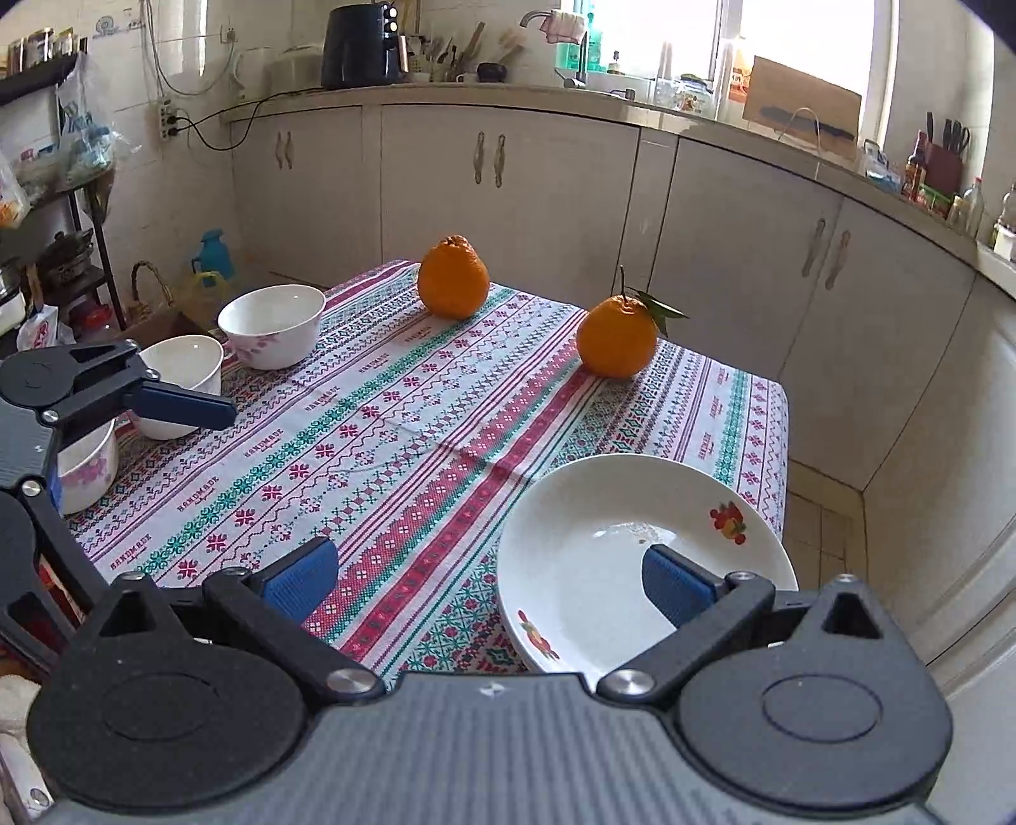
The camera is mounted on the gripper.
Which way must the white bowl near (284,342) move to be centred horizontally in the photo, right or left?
right

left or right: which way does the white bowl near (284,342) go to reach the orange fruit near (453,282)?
right

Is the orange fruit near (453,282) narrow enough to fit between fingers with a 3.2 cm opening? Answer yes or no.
no

